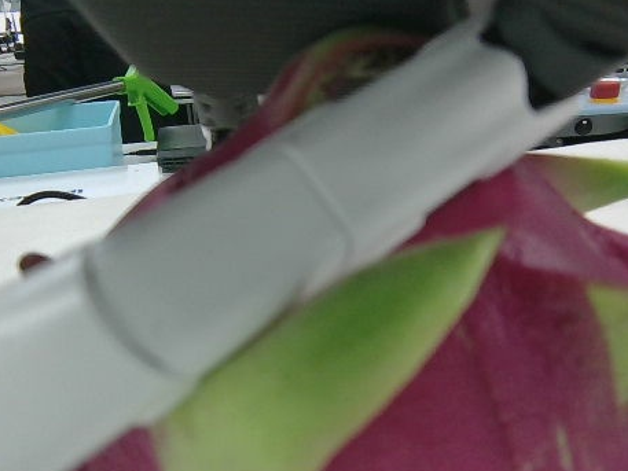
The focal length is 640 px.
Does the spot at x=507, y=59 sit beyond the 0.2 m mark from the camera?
no

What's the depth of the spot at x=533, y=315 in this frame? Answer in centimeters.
about 8.2 cm

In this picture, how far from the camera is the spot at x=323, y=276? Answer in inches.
about 2.7 in

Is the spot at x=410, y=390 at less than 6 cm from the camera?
no

